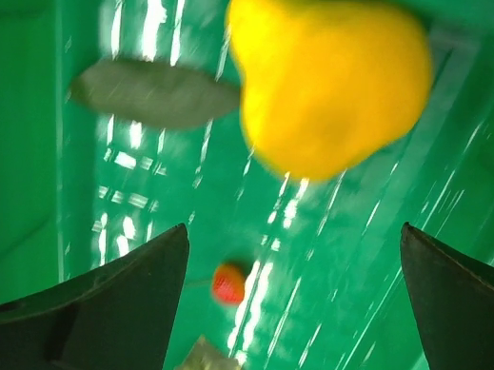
1. State the distance between the gripper fingertips and the yellow mango-like fruit.
Around 6.6 centimeters
